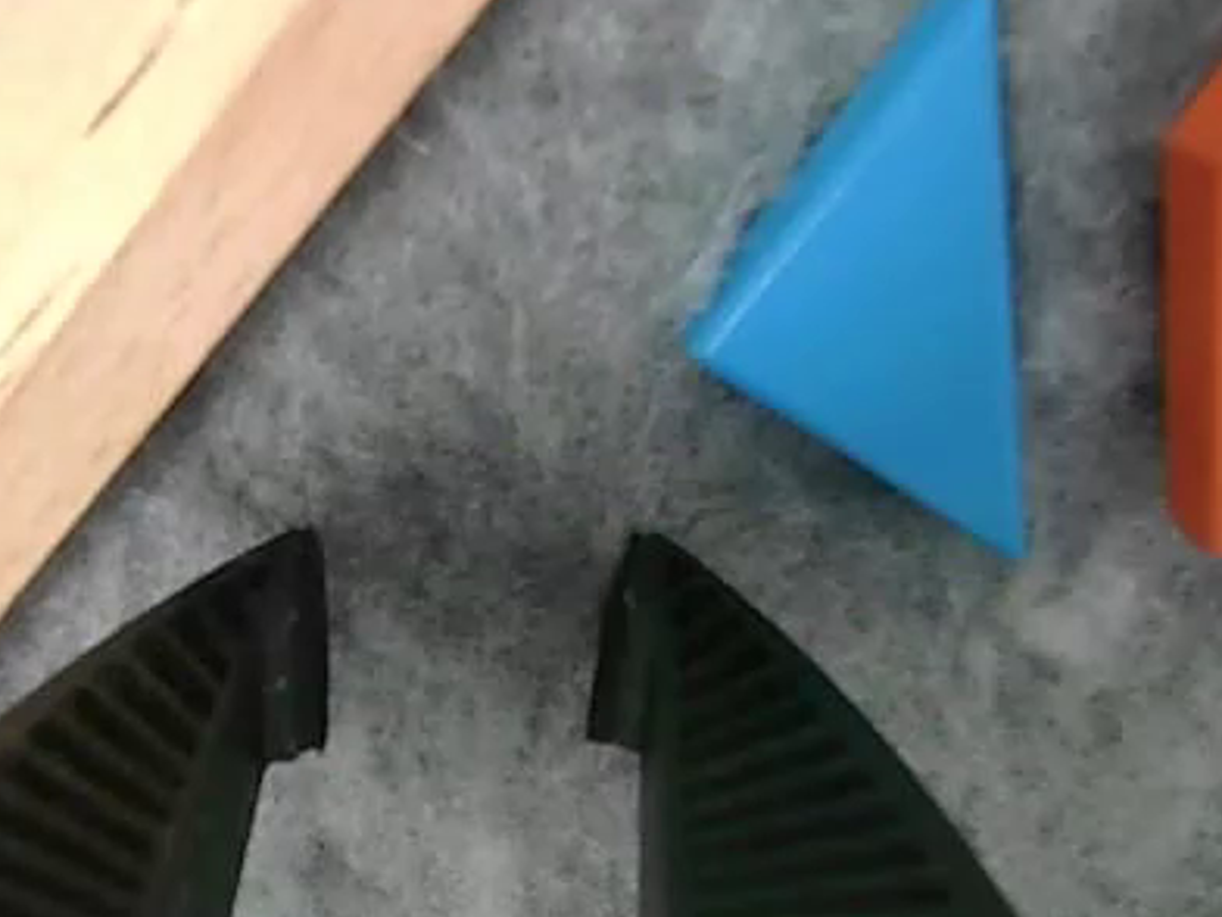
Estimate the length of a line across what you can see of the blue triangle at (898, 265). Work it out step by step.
Physical size ≈ 2.1 cm
Edges: (724, 275), (1010, 260)
Size in the image = √((1010 − 724)² + (275 − 260)²) = 286 px
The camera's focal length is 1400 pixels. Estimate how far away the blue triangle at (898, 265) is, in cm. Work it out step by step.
Distance = focal length × physical size ÷ size in the image = 1400 × 2.1 ÷ 286 = 10.3 cm
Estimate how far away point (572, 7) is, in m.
0.106
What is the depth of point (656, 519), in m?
0.121
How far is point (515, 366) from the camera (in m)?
0.116
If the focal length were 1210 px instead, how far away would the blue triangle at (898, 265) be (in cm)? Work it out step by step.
Distance = focal length × physical size ÷ size in the image = 1210 × 2.1 ÷ 286 = 8.9 cm
